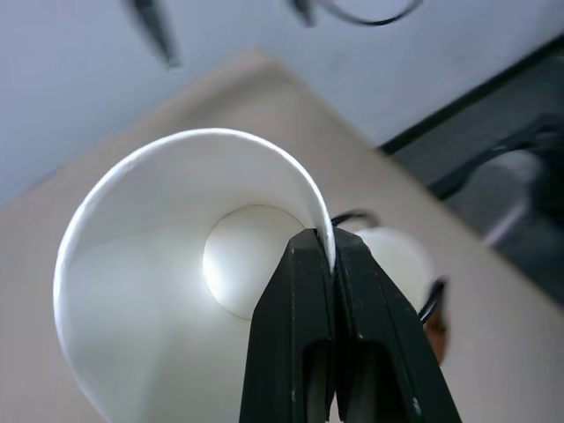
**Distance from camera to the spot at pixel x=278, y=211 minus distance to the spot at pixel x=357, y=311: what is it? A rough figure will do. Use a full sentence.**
The front-to-back separation from the spot at pixel x=357, y=311 back to the spot at pixel x=278, y=211 is 86 mm.

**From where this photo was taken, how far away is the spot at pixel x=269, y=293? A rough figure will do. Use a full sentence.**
The distance between the lens and the spot at pixel x=269, y=293 is 67 mm.

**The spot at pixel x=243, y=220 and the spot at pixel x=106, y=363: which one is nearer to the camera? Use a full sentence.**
The nearer to the camera, of the spot at pixel x=243, y=220 and the spot at pixel x=106, y=363, is the spot at pixel x=106, y=363.

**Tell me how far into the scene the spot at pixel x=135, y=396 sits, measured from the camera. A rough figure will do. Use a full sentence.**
The range from the camera to the spot at pixel x=135, y=396 is 85 mm.

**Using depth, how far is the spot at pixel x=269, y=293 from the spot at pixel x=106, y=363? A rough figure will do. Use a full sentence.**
The real-world distance between the spot at pixel x=269, y=293 and the spot at pixel x=106, y=363 is approximately 49 mm.

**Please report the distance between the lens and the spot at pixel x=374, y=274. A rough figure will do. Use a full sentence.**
Seen from the camera, the spot at pixel x=374, y=274 lies at a depth of 70 mm.

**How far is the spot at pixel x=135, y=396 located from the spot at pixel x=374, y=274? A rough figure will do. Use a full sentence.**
A string stretched from the spot at pixel x=135, y=396 to the spot at pixel x=374, y=274 would measure 66 mm.

